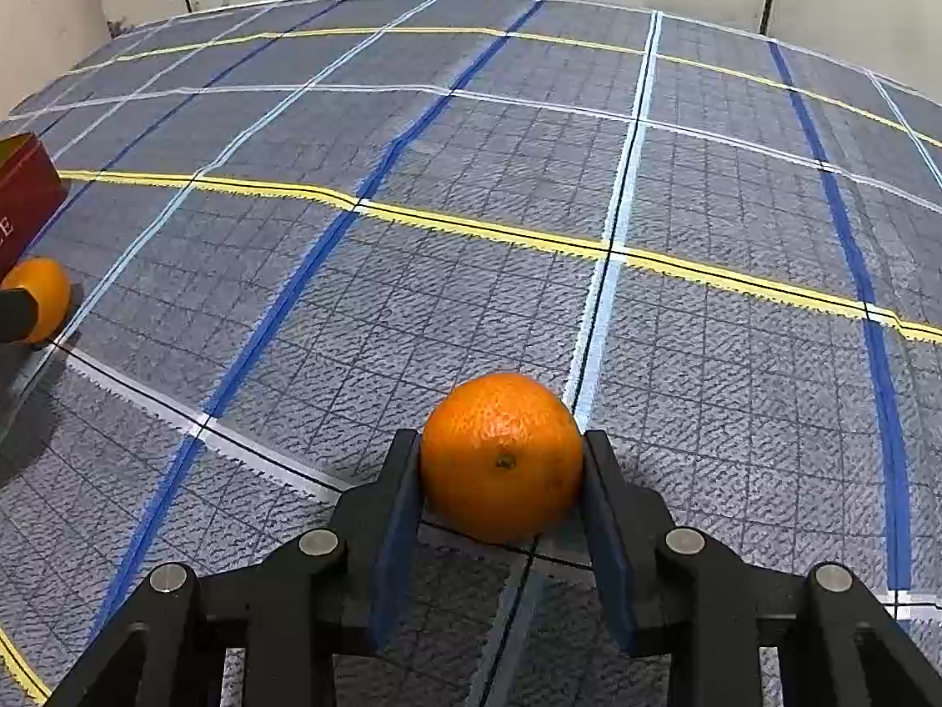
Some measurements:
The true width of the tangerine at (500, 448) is 4 centimetres.
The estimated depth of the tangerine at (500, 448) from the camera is 10 centimetres.
